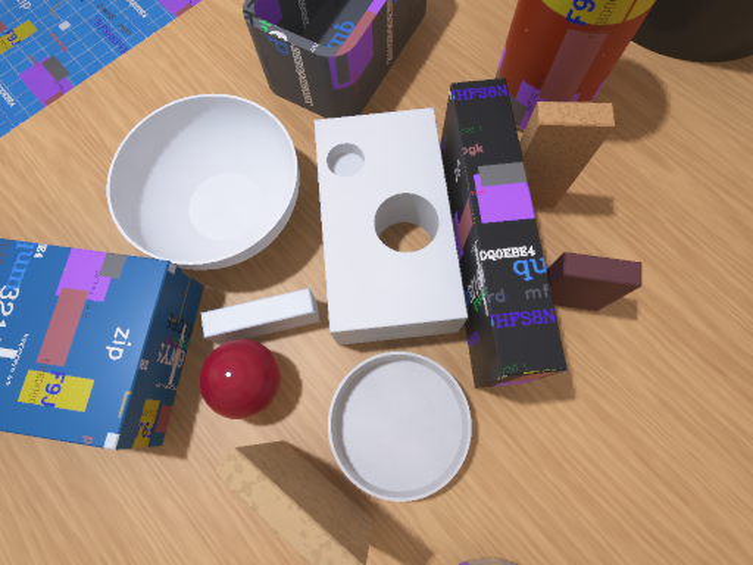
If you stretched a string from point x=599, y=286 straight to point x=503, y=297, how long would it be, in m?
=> Around 0.061 m.
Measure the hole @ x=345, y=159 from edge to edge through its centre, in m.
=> Around 0.022 m.
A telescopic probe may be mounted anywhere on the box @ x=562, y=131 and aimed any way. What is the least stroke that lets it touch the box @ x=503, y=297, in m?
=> Around 0.004 m.
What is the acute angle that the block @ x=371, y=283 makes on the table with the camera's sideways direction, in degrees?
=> Around 84°.
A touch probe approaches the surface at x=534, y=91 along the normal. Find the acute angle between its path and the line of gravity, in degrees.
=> Around 90°.
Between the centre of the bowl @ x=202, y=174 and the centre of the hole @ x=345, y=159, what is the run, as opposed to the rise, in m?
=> Around 0.083 m.
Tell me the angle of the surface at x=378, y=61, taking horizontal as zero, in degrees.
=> Around 90°.
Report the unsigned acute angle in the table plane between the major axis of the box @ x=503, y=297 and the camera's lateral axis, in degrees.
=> Around 85°.
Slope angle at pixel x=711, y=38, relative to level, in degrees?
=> Around 82°.
